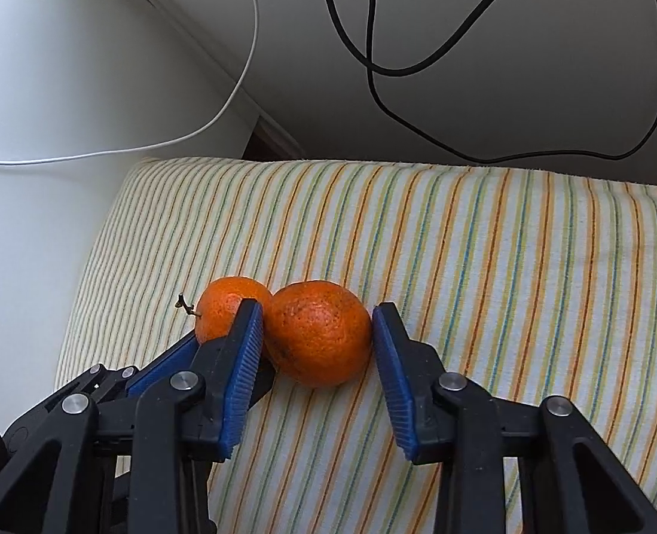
### How far do you reckon the surface at 305,185 is from the surface at 459,127 in inches?
Just about 8.0 inches.

### Please identify which of the surface at 459,127 and the surface at 284,508 is nearest the camera.
The nearer one is the surface at 284,508.

### Which is the more faraway one, the surface at 500,299 or the surface at 271,159?
I'd go with the surface at 271,159.

### State how much farther from the camera the surface at 456,143 is than the surface at 305,185. Answer in inches.
Roughly 6.2 inches.

### What's the range from the camera to the surface at 361,205 in inches?
It's roughly 6.0 inches from the lens.

